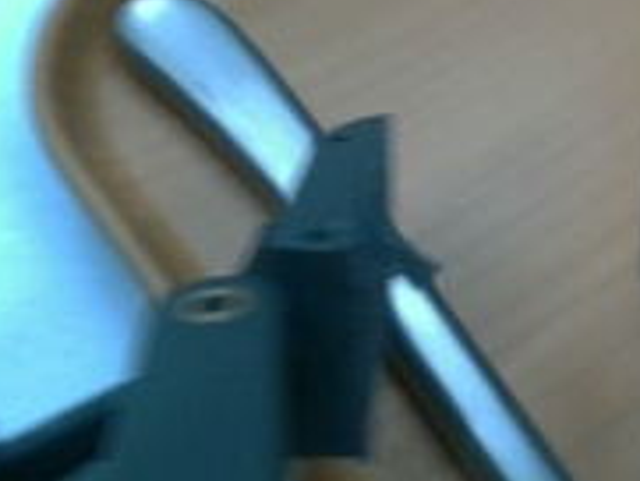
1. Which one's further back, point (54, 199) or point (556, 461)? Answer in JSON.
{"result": "point (54, 199)"}
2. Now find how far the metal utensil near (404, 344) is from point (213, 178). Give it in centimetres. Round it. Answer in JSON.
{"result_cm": 4}
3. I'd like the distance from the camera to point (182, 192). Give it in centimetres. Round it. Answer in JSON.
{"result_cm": 13}
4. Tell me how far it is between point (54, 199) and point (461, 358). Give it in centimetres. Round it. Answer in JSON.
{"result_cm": 7}
